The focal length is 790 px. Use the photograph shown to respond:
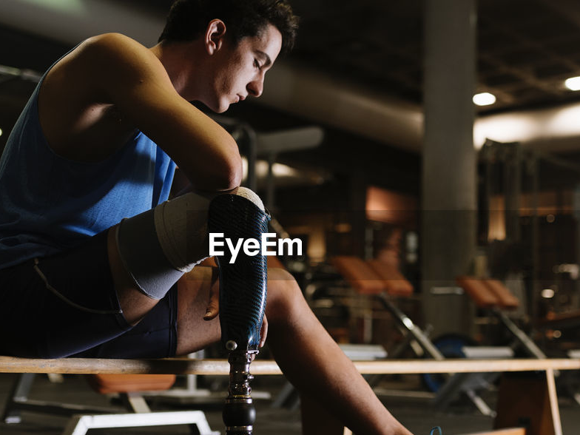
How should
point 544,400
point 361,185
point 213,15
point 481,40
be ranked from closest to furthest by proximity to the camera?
point 213,15
point 544,400
point 481,40
point 361,185

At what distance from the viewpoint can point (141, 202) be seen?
135 centimetres

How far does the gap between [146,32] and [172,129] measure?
16.1 ft

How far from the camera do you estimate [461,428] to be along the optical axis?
3164mm

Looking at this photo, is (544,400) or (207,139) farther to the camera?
(544,400)

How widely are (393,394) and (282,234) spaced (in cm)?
116

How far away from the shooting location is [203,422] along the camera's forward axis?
2766 mm

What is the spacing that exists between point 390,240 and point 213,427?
760 centimetres

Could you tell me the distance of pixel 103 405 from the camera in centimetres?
390

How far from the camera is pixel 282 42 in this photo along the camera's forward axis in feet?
4.60

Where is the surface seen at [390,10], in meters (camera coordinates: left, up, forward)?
(-0.94, 1.93, 7.39)

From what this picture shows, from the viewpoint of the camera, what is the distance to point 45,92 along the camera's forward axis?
47.3 inches

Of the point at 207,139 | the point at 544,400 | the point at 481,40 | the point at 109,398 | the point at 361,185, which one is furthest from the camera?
the point at 361,185

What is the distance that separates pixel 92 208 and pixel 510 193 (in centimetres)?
506

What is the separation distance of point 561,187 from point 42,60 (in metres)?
6.87

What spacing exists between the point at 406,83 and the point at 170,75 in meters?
8.50

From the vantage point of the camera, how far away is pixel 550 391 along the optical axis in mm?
2521

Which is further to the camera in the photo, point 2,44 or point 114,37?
point 2,44

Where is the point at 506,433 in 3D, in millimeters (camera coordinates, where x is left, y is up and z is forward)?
(-680, -680, 2422)

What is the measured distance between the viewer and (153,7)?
6.07m

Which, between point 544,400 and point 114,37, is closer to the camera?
point 114,37

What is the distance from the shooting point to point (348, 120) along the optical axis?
25.4ft

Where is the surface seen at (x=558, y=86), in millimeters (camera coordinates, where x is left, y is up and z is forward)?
(-3243, 1579, 9429)
